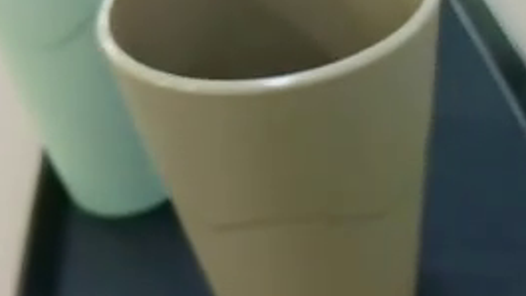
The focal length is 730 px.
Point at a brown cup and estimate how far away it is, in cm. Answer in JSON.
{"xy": [272, 44], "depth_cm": 23.2}
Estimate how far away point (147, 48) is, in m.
0.202
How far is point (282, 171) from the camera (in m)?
0.164
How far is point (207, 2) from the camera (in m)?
0.217
